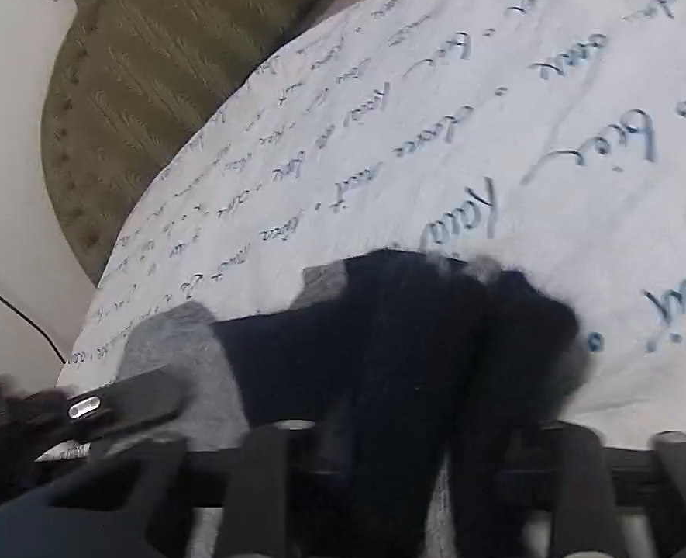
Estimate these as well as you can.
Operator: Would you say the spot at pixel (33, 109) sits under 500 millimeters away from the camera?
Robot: No.
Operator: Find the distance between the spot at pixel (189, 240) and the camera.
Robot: 516 millimeters.
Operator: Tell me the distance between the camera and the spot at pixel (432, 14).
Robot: 345 millimeters.
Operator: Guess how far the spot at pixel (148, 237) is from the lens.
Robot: 679 millimeters.
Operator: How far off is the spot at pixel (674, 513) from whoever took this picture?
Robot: 65 millimeters.
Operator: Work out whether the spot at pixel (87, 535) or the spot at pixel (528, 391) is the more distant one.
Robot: The spot at pixel (528, 391).
